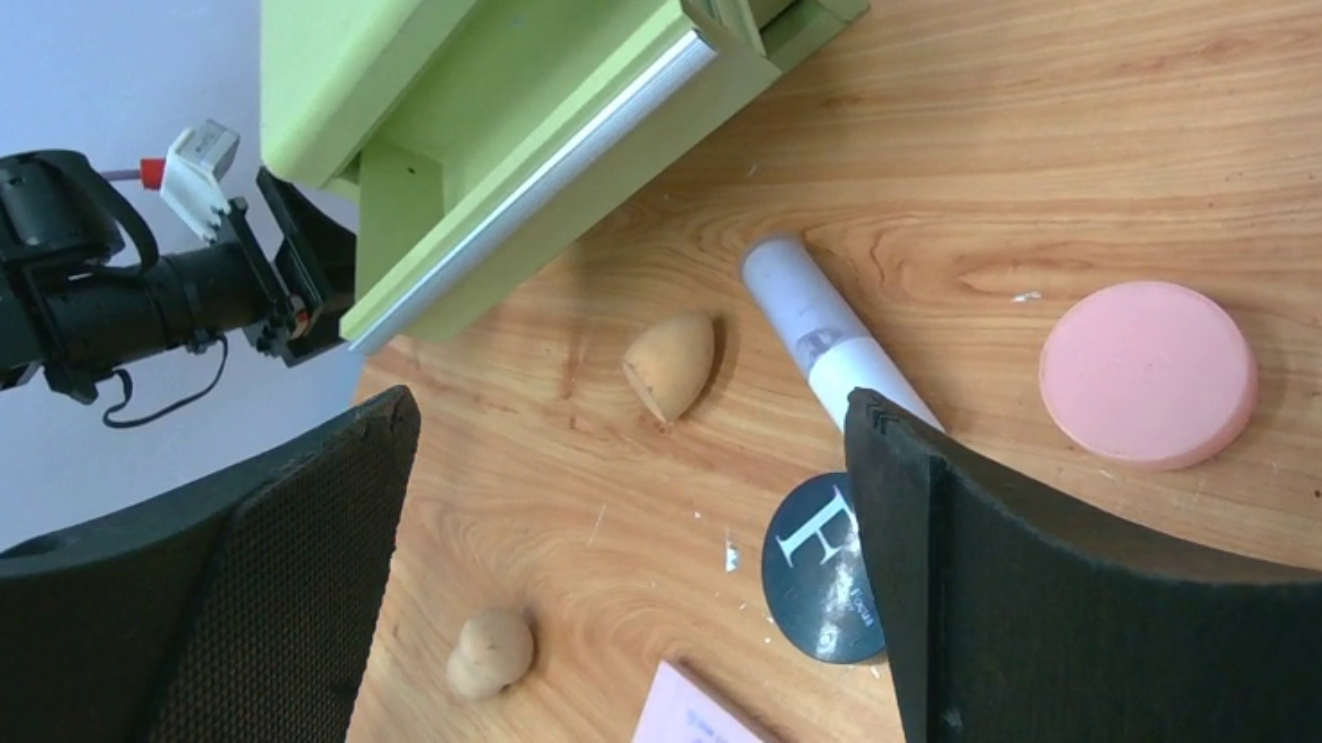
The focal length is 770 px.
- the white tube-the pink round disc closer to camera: the pink round disc
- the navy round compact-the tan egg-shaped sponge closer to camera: the navy round compact
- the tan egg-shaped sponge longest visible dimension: 2.1 in
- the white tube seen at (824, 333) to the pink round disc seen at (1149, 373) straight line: 4.2 in
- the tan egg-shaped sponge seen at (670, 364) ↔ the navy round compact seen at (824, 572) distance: 4.7 in
